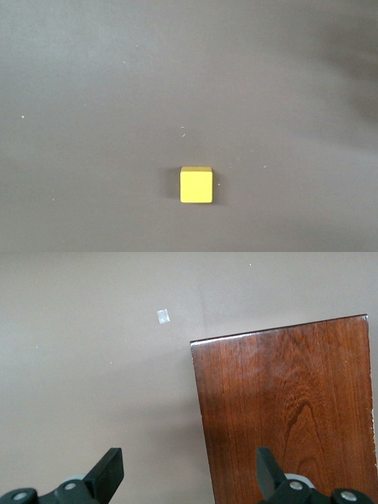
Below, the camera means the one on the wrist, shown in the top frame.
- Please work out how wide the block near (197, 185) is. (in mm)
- about 51 millimetres
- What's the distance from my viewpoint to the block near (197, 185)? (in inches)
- about 21.8 inches
